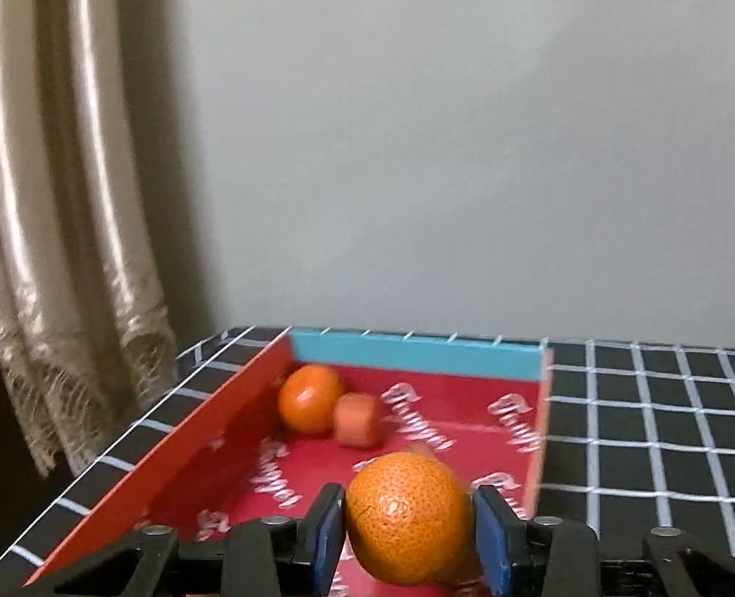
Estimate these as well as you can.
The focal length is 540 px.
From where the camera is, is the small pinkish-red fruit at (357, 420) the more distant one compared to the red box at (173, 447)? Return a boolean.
true
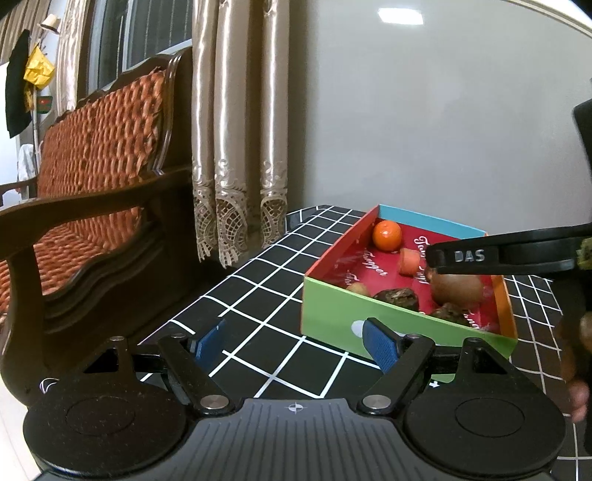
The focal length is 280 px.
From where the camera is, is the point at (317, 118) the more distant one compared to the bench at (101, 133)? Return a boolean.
false
